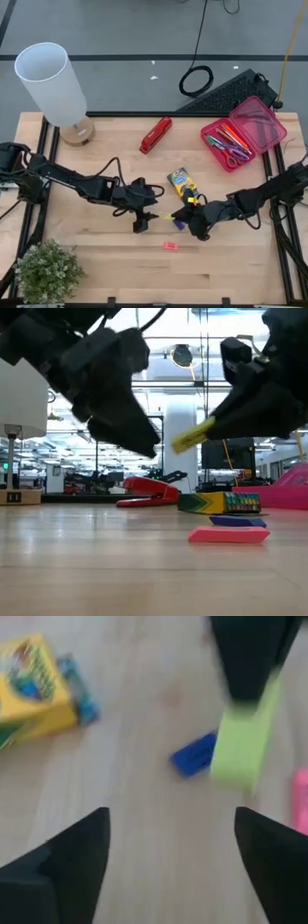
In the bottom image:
### Lateral offset, tool tip to the blue eraser near (194, 754)? (in centimetres)
2 to the right

### How far forward until the jaws are level with the blue eraser near (194, 754)? (in centimetres) Just the number.
10

